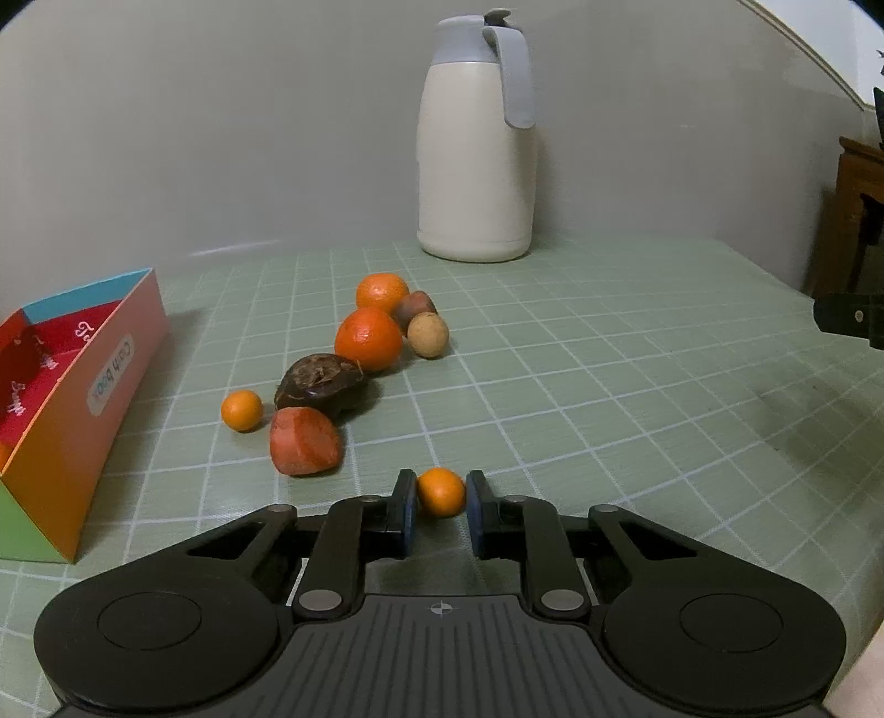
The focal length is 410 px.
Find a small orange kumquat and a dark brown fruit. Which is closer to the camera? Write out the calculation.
Small orange kumquat: pixel (440, 491), depth ≈ 14.6 cm
Dark brown fruit: pixel (320, 382), depth ≈ 19.0 cm
Depths: 14.6 < 19.0
Answer: small orange kumquat
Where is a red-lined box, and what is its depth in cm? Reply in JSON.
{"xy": [127, 354], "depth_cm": 20.8}
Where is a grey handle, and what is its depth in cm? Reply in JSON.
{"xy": [519, 88], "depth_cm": 27.2}
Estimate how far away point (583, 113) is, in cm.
44.9
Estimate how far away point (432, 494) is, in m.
0.15
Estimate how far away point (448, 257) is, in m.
0.41
